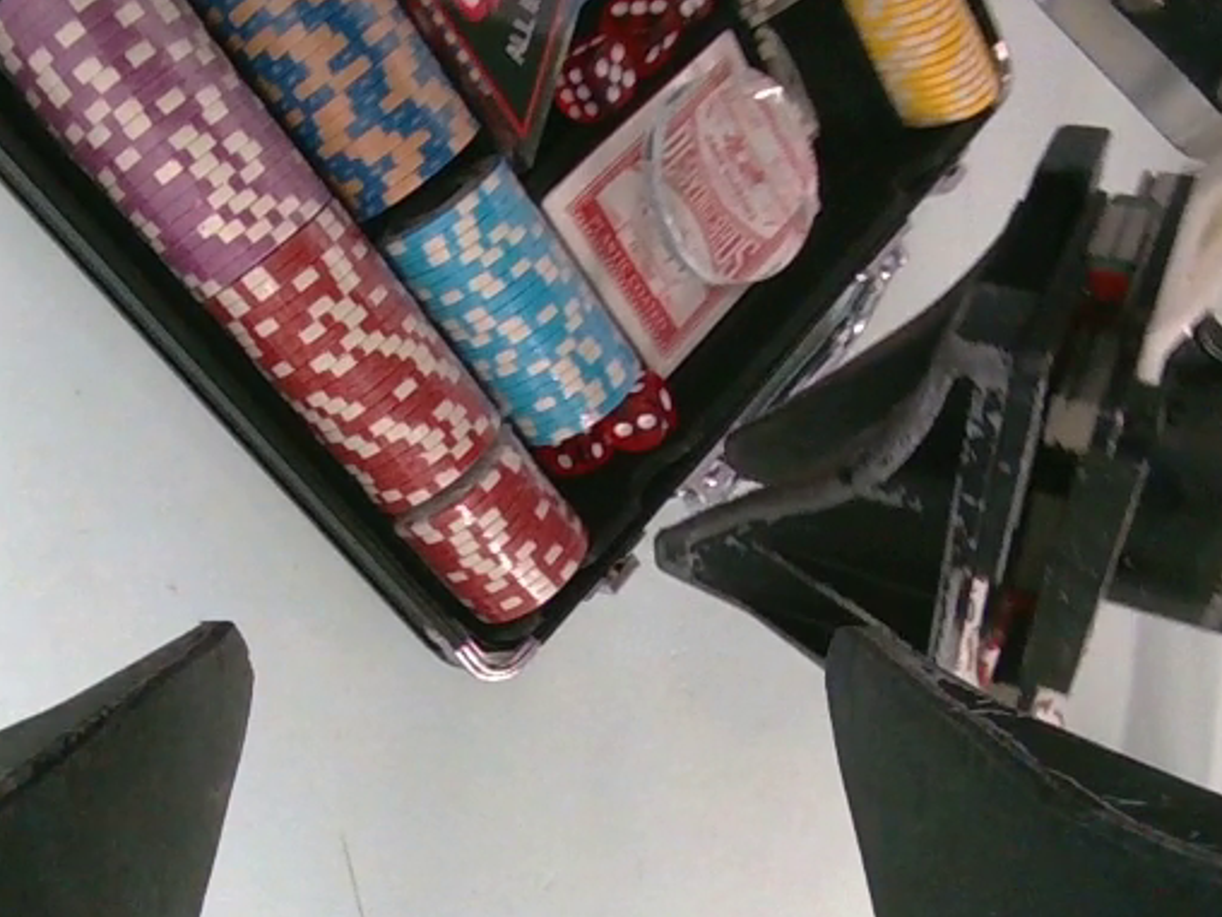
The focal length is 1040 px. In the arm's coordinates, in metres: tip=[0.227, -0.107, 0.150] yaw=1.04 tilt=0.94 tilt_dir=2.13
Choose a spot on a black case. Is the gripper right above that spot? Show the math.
Black case: at (886, 162)
Where the gripper would land: (237, 554)
Offset right in the image ≈ 0.214 m
Offset up in the image ≈ 0.123 m
Image right, in the arm's axes = (cos(yaw), sin(yaw)) = (cos(1.04), sin(1.04)) = (0.506, 0.862)
Image up, in the arm's axes = (-sin(yaw), cos(yaw)) = (-0.862, 0.506)
Move = offset right * image right + offset up * image up = 0.214 * (0.506, 0.862) + 0.123 * (-0.862, 0.506) = (0.002, 0.247) m
Goal = tip + move = (0.227, -0.107) + (0.002, 0.247) = (0.229, 0.140) m
Distance to move = sqrt(0.002^2 + 0.247^2) = 0.247 m
Lined up (within 0.02 m)? 0.247 >= 0.02, so no
